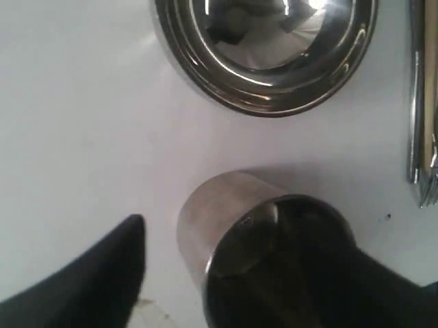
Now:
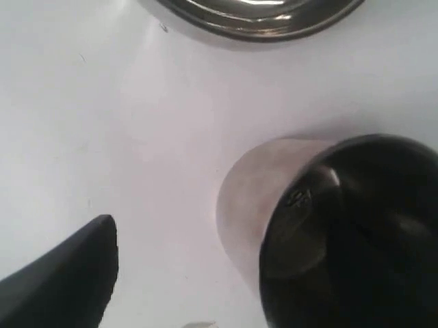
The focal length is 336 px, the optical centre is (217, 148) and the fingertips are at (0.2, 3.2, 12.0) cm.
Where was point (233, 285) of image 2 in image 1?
[180, 275]
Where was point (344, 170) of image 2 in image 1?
[283, 212]
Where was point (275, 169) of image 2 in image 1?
[235, 200]
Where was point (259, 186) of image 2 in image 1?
[219, 210]
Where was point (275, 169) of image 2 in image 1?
[235, 200]
